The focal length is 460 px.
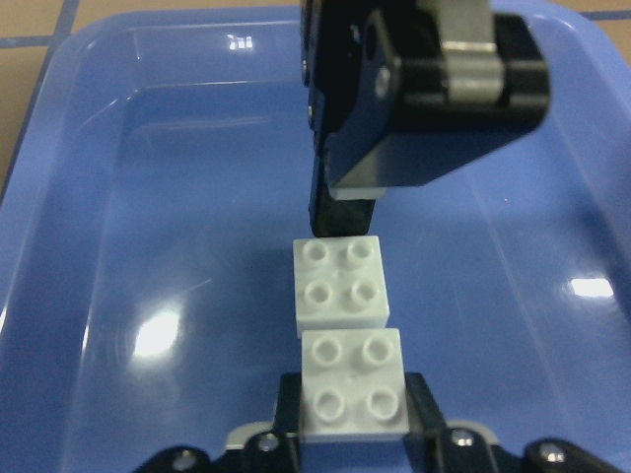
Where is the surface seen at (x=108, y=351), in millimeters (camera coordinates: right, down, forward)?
(-76, 42, 167)

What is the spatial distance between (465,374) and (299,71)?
17.1 centimetres

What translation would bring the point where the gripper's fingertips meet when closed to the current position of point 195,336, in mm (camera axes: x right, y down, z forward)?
(-57, -20, 11)

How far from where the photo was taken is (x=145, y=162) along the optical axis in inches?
8.49

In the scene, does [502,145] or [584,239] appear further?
[584,239]

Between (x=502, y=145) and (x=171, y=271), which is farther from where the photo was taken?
(x=171, y=271)

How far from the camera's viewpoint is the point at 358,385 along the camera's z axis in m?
0.14

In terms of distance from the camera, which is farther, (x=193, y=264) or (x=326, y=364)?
(x=193, y=264)

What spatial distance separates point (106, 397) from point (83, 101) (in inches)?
5.20

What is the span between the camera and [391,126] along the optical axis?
72 millimetres

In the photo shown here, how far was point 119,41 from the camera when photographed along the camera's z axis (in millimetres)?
223

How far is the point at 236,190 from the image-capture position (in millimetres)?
207

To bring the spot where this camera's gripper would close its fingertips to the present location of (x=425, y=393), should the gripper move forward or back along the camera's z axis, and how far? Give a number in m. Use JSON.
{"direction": "back", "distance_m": 0.029}

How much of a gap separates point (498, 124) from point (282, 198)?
14.0 centimetres

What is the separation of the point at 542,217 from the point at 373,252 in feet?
0.29

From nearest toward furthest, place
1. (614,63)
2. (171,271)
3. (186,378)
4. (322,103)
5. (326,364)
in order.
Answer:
(322,103)
(326,364)
(186,378)
(171,271)
(614,63)

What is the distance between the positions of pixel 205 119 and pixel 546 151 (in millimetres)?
168

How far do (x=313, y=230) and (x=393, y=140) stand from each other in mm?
99

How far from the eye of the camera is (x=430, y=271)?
0.19 metres

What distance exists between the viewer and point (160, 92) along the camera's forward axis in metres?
0.24

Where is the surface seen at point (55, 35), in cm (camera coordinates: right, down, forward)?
(-15.4, -11.8, 26.8)

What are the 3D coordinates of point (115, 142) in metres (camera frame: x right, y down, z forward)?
(-0.097, -0.046, 0.221)

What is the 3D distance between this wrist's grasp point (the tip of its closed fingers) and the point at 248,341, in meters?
0.04

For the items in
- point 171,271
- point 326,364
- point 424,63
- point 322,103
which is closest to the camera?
point 424,63

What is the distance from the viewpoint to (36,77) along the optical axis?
24.9 cm

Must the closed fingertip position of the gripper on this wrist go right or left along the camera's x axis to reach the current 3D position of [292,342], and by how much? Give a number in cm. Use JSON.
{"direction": "left", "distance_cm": 2.1}

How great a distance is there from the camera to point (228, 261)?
187 millimetres
